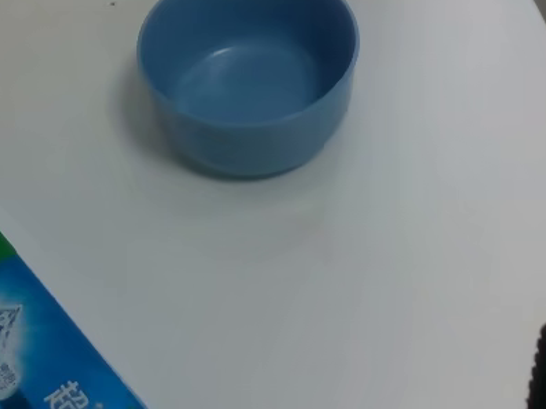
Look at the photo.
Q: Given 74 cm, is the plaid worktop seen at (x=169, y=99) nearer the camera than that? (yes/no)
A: I can't spot any plaid worktop.
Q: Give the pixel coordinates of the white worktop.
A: (x=415, y=262)
